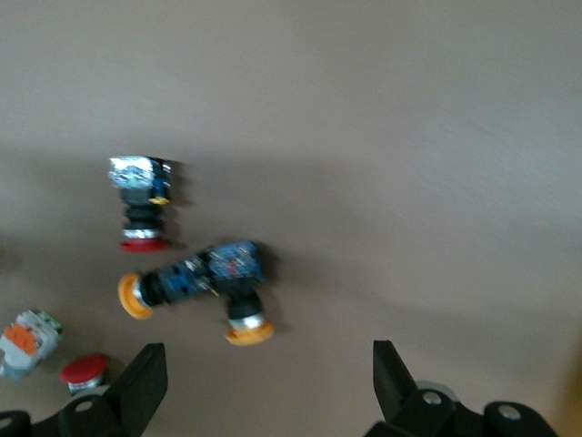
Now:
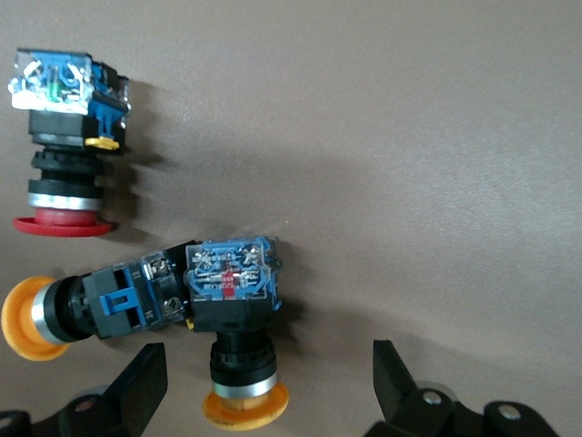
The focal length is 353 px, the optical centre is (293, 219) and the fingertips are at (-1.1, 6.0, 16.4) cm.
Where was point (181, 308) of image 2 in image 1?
[209, 282]
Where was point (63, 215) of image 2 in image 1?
[142, 240]
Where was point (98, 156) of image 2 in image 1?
[157, 206]
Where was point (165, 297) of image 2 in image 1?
[200, 277]
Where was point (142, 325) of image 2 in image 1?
[189, 293]
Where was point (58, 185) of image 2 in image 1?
[139, 224]
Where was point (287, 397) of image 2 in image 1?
[272, 328]
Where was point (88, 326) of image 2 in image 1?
[163, 297]
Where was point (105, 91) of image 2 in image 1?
[158, 172]
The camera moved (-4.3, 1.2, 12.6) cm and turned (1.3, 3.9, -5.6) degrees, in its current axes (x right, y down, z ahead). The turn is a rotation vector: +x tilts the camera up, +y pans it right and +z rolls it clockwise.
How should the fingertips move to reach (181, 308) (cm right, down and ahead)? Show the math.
Match in image 1: (209, 282)
Lens distortion: small
With the camera's turn undone = (209, 282) rotated by (-1.3, -3.9, 5.6) degrees = (176, 282)
Parallax in y = 282 - 308 = -26 px
Pixels from centre = 282 - 219 = 63 px
Depth = (focal length × move down - pixels from centre × move ahead) / parallax = (353 × 1.2 - 63 × 12.6) / (-26) = (423.6 - 793.8) / (-26) = -370.2 / (-26) = 14.2 cm
Right of the camera = (x - centre x) × depth / focal length = (181 - 293) × 14.2 / 353 = -4.5 cm
Down from the camera = (y - centre y) × depth / focal length = (308 - 219) × 14.2 / 353 = 3.6 cm
Offset = (right, down, depth) - fingertips = (-4.5, 3.6, 14.2) - (-1.1, 6.0, 16.4) = (-3.4, -2.4, -2.2) cm
If I closed now, would that point be between the fingertips? no
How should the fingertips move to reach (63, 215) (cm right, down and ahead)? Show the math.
Match in image 1: (142, 240)
Lens distortion: small
With the camera's turn undone = (142, 240) rotated by (-1.3, -3.9, 5.6) degrees = (111, 232)
Parallax in x = 111 - 63 = 48 px
Pixels from centre = 111 - 293 = -182 px
Depth = (focal length × move right - pixels from centre × move ahead) / parallax = (353 × (-4.3) - (-182) × 12.6) / 48 = (-1517.9 - (-2293.2)) / 48 = 775.3 / 48 = 16.2 cm
Right of the camera = (x - centre x) × depth / focal length = (63 - 293) × 16.2 / 353 = -10.6 cm
Down from the camera = (y - centre y) × depth / focal length = (215 - 219) × 16.2 / 353 = -0.2 cm
Offset = (right, down, depth) - fingertips = (-10.6, -0.2, 16.2) - (-1.1, 6.0, 16.4) = (-9.5, -6.2, -0.2) cm
If I closed now, would that point be between the fingertips? no
